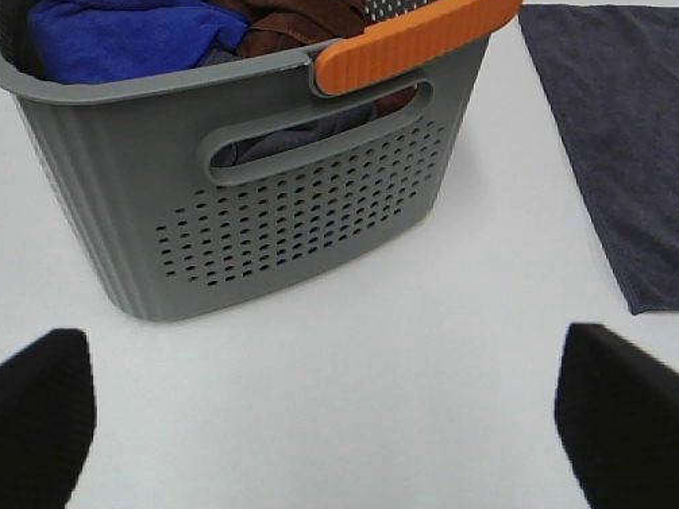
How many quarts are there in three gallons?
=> 12 quarts
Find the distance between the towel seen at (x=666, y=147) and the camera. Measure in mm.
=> 519 millimetres
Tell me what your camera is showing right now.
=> A grey perforated basket with an orange handle holds blue, brown and dark fabric on a white surface, with a dark cloth lying flat to the right and two dark gripper fingers at the lower edges.
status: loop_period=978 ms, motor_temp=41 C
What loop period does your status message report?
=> The loop period is reported as 978 ms.
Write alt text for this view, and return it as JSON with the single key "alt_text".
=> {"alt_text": "Grey laundry basket with an orange handle, filled with fabric, on a white surface beside a flat dark cloth"}
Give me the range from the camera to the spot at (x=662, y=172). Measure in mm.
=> 504 millimetres
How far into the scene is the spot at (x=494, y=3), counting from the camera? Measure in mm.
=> 299 millimetres
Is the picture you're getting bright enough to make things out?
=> Yes, the scene is brightly and fairly evenly lit, so things are easy to make out.
